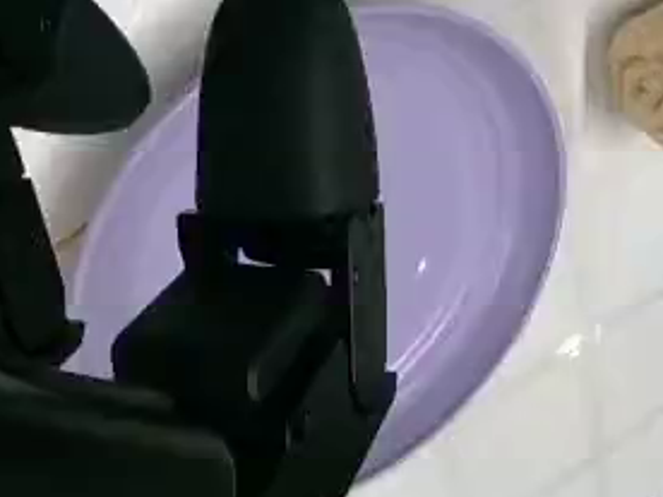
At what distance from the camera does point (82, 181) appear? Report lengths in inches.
11.7 in.

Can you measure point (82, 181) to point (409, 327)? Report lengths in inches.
6.4 in.

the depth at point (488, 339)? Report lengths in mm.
411 mm.

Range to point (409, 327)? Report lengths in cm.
40.2 cm.

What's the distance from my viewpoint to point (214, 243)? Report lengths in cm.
12.3 cm.

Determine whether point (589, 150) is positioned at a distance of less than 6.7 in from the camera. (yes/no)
No.

